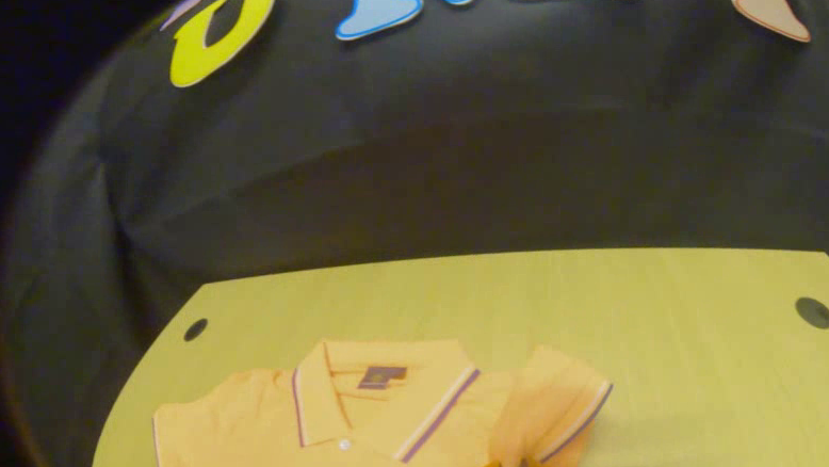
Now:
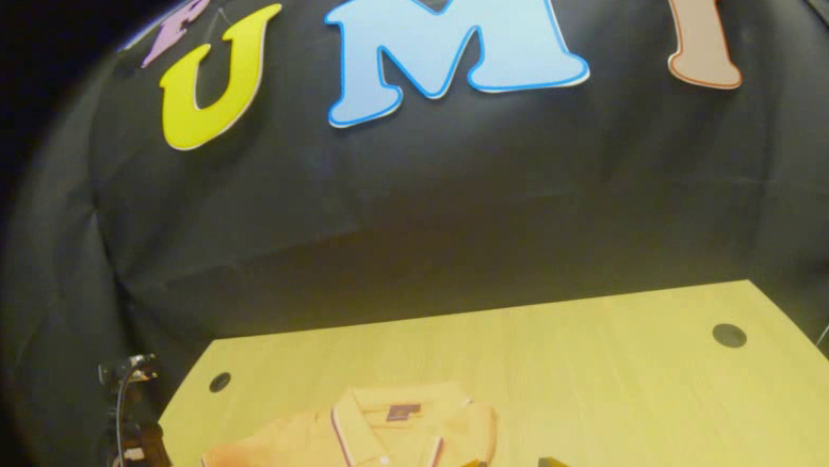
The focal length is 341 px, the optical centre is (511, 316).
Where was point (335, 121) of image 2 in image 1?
[343, 34]
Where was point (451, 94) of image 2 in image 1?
[479, 0]
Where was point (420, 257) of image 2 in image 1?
[432, 183]
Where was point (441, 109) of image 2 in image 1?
[467, 15]
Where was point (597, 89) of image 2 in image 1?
[655, 4]
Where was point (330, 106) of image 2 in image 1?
[340, 21]
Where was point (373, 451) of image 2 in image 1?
[334, 430]
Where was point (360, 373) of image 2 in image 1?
[344, 323]
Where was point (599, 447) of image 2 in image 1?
[650, 449]
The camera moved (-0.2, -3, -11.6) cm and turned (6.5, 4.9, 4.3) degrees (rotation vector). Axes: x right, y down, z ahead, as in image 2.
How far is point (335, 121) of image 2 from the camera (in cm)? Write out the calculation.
Match in image 1: (343, 34)
Lens distortion: too large to triangulate
Estimated depth ≈ 38.7 cm
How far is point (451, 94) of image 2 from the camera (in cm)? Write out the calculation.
Match in image 1: (479, 0)
Lens distortion: too large to triangulate
Estimated depth ≈ 37.4 cm
